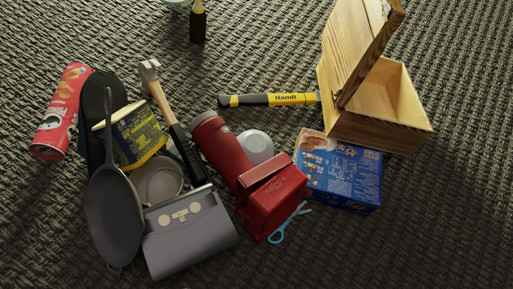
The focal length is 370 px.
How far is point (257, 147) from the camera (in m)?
0.867
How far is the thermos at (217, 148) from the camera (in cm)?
83.3
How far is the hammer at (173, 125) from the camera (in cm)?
84.2
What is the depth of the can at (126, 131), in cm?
78.3
